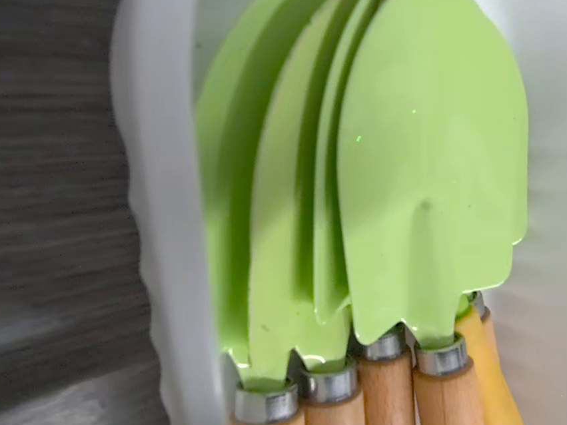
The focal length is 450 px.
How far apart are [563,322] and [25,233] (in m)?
0.177

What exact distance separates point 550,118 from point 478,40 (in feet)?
0.186

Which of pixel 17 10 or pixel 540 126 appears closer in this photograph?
pixel 17 10

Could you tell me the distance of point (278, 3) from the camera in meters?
0.116

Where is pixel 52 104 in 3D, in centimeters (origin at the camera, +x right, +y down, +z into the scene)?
(-4.3, -1.9, 10.3)

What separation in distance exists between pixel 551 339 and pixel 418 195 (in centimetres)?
10.1

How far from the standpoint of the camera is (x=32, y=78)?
0.331 ft

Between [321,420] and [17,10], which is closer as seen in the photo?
[17,10]

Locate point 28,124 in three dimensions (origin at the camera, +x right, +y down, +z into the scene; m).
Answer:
(-0.047, -0.015, 0.102)

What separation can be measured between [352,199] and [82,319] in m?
0.067

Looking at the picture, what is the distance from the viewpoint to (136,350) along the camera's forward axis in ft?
0.393

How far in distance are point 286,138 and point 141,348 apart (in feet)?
0.201

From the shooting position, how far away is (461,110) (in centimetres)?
12.1

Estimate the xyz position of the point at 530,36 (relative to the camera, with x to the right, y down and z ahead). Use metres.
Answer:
(0.085, -0.057, 0.145)

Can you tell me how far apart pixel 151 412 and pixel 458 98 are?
115 millimetres

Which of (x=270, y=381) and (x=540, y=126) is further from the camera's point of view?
(x=540, y=126)

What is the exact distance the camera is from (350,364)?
0.129m

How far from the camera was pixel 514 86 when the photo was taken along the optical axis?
12.5 cm

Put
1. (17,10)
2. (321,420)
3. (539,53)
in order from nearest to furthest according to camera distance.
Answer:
(17,10), (321,420), (539,53)

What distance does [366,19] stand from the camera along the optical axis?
0.108m

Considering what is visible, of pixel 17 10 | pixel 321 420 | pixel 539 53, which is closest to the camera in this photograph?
pixel 17 10

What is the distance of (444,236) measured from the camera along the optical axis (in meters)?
0.127

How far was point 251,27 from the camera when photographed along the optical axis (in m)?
0.115
